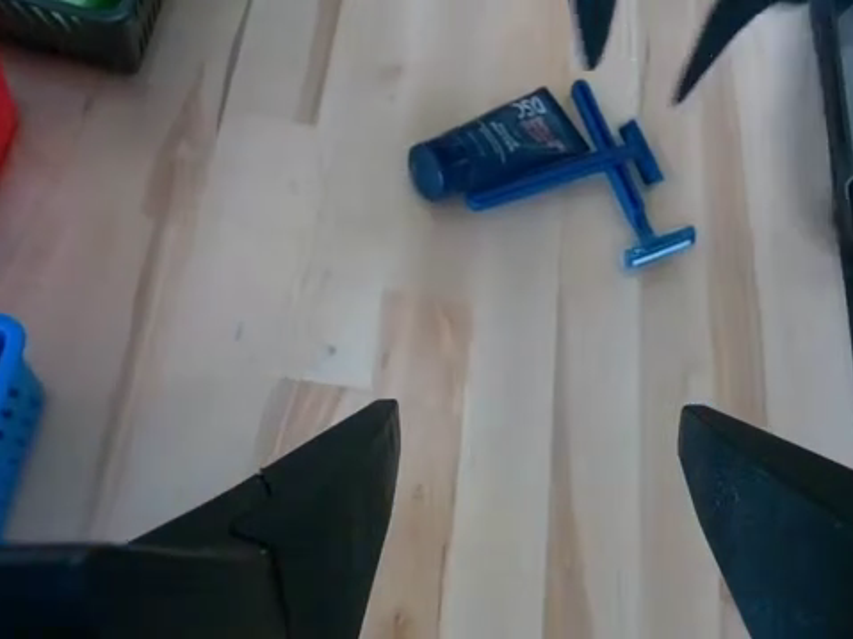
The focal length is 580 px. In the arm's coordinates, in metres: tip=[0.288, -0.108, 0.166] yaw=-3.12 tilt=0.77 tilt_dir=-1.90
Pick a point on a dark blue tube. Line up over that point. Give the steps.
Dark blue tube: pixel (494, 141)
Going straight down, the gripper lands at: (403, 492)
Gap right in the image ≈ 0.032 m
Gap up in the image ≈ 0.167 m
Image right, in the arm's axes = (cos(yaw), sin(yaw)) = (cos(-3.12), sin(-3.12)) = (-1.000, -0.022)
Image up, in the arm's axes = (-sin(yaw), cos(yaw)) = (0.022, -1.000)
Move = gap right × image right + gap up × image up = 0.032 × (-1.000, -0.022) + 0.167 × (0.022, -1.000) = (-0.028, -0.168) m
Goal = tip + move = (0.288, -0.108) + (-0.028, -0.168) = (0.260, -0.276) m
Length of the move = √((-0.028)² + (-0.168)²) = 0.170 m
Lined up already (within 0.02 m)? 0.170 ≥ 0.02, so no
